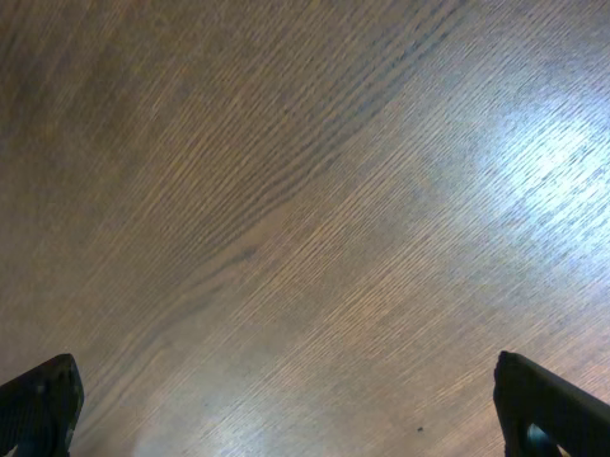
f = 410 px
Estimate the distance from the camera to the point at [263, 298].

10.7 inches.

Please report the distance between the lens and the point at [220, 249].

10.0 inches.

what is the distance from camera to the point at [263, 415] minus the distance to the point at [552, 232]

2.0 inches.

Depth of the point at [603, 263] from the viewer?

10.8 inches.

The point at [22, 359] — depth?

11.1 inches.

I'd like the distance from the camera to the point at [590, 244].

10.5 inches.

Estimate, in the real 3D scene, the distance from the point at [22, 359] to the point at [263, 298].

7.2 inches.

